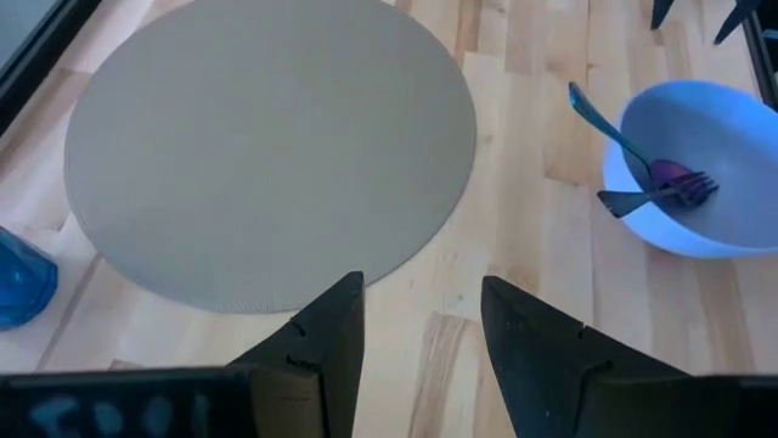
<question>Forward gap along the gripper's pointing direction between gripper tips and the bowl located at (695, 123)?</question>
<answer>About 0.253 m.</answer>
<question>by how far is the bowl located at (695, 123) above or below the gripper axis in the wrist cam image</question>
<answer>That's 0.021 m up, gripper frame.</answer>
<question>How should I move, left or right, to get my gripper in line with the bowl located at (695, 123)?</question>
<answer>Right, no doubt.</answer>
